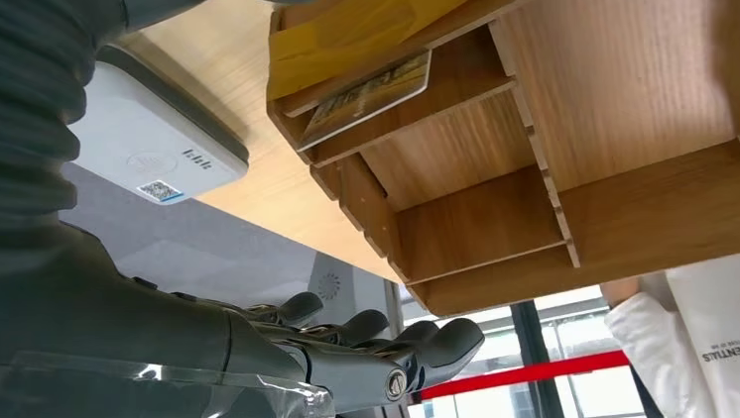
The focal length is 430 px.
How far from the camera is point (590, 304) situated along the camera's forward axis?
3.679 m

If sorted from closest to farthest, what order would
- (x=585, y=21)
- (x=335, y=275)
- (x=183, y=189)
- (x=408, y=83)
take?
(x=408, y=83), (x=585, y=21), (x=183, y=189), (x=335, y=275)

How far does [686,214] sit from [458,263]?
0.123 m

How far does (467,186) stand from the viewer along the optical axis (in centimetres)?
27.1

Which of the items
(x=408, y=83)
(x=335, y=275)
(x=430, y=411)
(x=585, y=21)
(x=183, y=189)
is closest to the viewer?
(x=408, y=83)

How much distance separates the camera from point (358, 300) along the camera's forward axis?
55.30 inches

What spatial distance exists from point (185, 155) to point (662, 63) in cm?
27.1

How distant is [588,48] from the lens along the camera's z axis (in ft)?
0.671

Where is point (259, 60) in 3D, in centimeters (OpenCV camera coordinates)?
(-6.5, -8.8, 25.4)

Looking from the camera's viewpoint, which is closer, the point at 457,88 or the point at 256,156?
the point at 457,88

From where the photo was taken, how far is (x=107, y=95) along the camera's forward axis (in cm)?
22.5

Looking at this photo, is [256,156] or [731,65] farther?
[256,156]

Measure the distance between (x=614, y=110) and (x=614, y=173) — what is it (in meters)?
0.045

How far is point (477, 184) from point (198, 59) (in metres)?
0.182

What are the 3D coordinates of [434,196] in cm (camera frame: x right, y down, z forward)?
(4.2, -0.8, 28.0)

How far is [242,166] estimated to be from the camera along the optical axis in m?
0.303

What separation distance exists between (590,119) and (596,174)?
0.041 metres

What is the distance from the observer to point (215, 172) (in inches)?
11.72

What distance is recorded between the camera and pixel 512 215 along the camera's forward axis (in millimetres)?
250

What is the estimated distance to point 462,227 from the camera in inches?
10.35

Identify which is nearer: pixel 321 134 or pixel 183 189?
pixel 321 134

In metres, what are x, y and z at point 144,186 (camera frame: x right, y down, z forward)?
(-0.161, -0.016, 0.303)

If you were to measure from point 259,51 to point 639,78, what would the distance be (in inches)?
7.93
